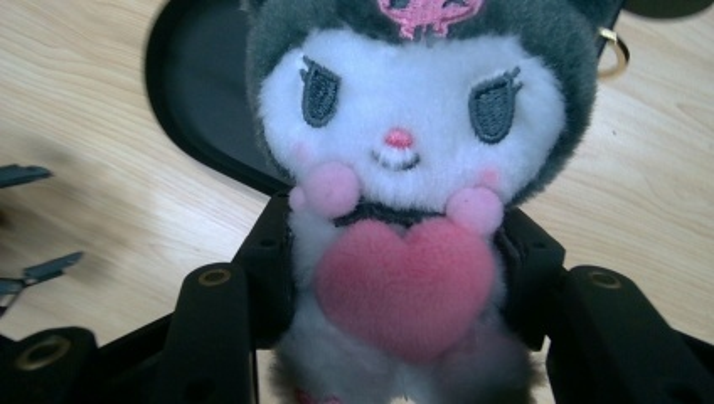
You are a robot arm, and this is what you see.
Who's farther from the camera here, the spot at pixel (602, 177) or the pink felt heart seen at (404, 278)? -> Farther: the spot at pixel (602, 177)
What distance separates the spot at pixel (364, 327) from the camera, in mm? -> About 70 mm from the camera.
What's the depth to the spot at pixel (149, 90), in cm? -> About 29.2 cm from the camera.
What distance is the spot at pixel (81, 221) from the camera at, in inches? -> Around 12.9 in.
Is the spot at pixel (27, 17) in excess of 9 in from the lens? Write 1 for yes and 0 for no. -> 1
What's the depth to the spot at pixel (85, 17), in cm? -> 31.2 cm from the camera.
